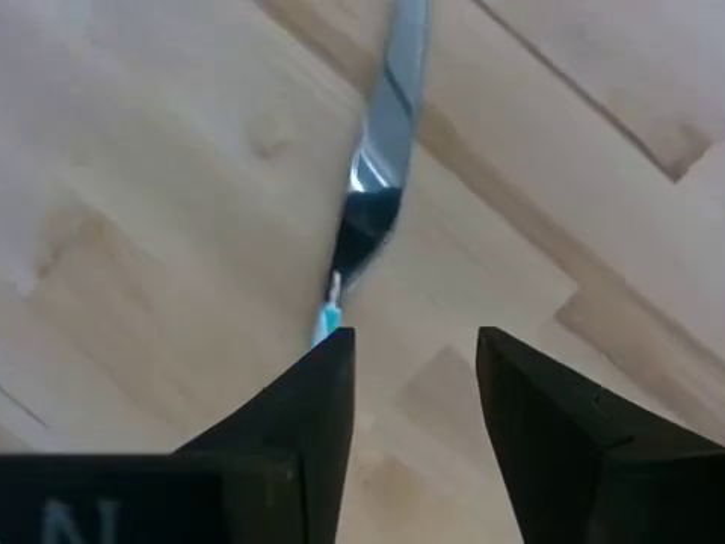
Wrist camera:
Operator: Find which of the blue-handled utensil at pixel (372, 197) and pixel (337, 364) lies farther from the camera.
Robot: the blue-handled utensil at pixel (372, 197)
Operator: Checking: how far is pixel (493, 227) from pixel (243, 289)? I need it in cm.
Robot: 8.8 cm
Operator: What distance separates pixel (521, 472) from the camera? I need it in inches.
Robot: 3.3 in
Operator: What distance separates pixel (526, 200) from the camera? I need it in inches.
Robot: 6.3 in
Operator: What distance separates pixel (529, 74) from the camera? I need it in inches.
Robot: 6.0 in
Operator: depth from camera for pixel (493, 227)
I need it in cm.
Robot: 16.1 cm
